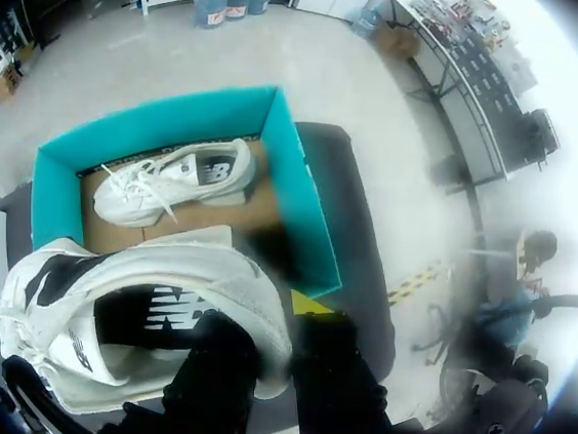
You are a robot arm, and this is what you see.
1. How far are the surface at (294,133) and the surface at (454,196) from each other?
232.9 centimeters
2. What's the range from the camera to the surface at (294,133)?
26.2 centimeters
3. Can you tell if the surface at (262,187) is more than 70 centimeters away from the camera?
no
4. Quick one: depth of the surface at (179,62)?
115.6 centimeters
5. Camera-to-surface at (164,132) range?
28.4 centimeters
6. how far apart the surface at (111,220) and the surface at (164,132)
16.9 centimeters
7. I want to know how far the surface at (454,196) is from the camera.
179.5 centimeters
